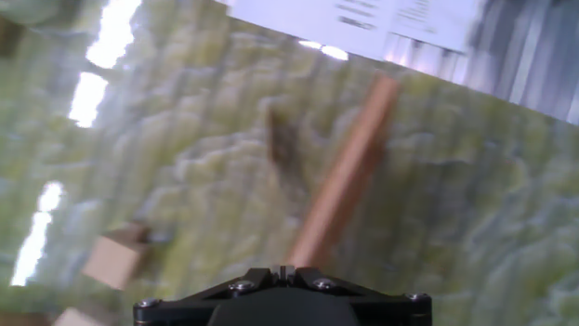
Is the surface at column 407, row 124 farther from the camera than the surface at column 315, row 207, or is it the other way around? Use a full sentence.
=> Between the surface at column 407, row 124 and the surface at column 315, row 207, the greater distance from the camera belongs to the surface at column 407, row 124.
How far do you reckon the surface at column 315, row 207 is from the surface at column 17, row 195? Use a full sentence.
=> Measured point to point, the surface at column 315, row 207 and the surface at column 17, row 195 are 0.450 m apart.
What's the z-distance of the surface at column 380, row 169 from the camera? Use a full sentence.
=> From the lens, the surface at column 380, row 169 is about 0.551 m away.
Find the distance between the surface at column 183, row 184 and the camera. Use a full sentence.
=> The distance between the camera and the surface at column 183, row 184 comes out to 0.551 m.
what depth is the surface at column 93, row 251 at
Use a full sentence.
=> The distance between the camera and the surface at column 93, row 251 comes out to 0.502 m.
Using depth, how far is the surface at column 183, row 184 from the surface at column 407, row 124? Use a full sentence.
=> From the surface at column 183, row 184 to the surface at column 407, row 124 it is 0.304 m.
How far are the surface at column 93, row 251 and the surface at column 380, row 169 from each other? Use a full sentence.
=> A string stretched from the surface at column 93, row 251 to the surface at column 380, row 169 would measure 0.368 m.
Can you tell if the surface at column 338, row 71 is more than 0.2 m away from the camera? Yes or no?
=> yes
